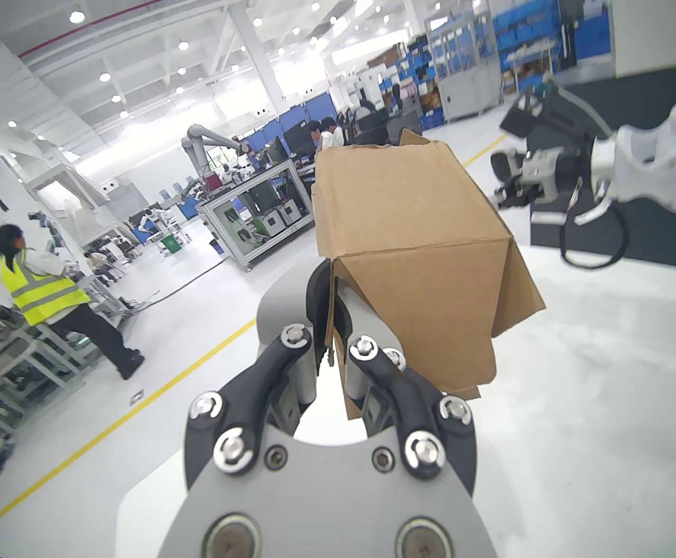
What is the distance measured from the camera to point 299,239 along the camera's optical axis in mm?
3206

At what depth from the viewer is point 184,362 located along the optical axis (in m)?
2.103

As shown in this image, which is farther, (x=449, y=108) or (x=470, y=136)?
(x=449, y=108)

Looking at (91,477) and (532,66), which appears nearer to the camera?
(91,477)

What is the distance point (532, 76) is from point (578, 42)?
987mm

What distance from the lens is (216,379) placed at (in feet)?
5.810

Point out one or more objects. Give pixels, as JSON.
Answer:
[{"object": "carton", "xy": [411, 222]}]

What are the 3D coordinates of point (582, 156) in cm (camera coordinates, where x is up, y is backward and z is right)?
(14.8, -27.1, 29.5)

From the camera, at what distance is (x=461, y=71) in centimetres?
459.1

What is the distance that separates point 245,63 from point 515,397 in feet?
33.073

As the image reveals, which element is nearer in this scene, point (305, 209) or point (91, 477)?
point (91, 477)

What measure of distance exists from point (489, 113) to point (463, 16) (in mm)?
1809

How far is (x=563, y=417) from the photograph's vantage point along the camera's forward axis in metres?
0.294

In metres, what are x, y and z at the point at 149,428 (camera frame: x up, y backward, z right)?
(-1.000, -1.653, -1.237)

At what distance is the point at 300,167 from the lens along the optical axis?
3.207 metres

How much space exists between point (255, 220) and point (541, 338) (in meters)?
3.140

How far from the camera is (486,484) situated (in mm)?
278

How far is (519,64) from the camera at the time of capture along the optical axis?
4704 millimetres
